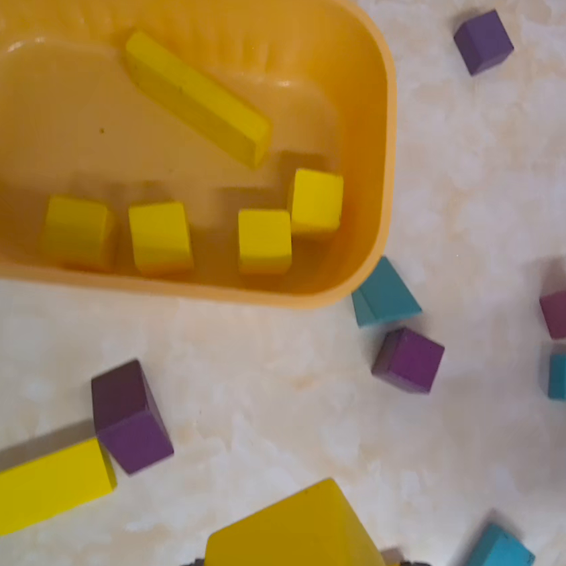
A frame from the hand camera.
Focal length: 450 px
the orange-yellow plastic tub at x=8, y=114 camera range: 0.264 meters
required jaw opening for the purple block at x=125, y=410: 0.033 meters
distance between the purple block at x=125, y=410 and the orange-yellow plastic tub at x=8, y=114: 0.179 meters
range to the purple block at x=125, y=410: 0.242 meters
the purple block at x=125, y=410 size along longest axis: 0.056 meters
